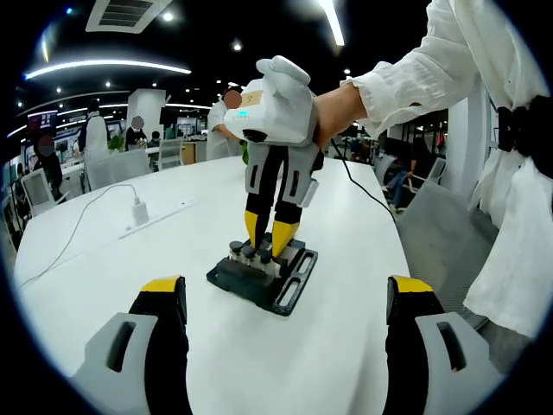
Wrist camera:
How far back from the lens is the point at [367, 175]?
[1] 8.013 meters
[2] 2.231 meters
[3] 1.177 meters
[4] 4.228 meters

3

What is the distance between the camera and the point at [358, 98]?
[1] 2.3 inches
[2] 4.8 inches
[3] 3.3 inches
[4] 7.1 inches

4

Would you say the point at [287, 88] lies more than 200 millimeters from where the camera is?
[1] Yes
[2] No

2

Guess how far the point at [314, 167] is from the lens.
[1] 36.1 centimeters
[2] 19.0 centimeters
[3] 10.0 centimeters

2

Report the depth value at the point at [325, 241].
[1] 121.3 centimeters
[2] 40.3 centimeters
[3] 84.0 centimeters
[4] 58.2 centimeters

2

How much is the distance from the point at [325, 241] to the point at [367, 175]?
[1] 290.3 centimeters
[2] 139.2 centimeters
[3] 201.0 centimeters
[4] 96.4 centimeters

4

